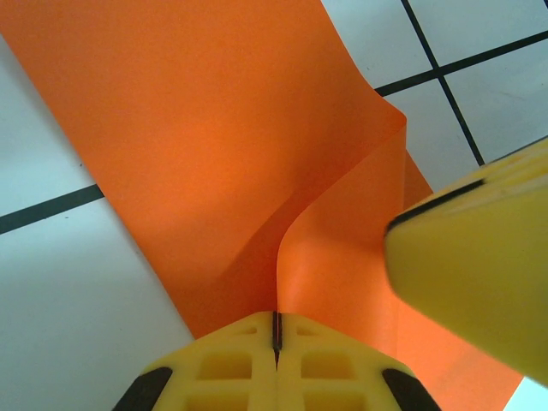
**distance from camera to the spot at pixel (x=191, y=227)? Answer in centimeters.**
~9.4 cm.

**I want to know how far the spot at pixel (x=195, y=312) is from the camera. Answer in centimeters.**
~9.0 cm.

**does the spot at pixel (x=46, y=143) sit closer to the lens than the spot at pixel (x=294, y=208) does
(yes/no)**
Yes.

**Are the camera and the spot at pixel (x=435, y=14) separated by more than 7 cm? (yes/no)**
Yes.

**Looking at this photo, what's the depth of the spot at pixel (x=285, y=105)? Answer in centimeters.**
~11.1 cm.

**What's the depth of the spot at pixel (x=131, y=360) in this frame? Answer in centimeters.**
~8.4 cm.

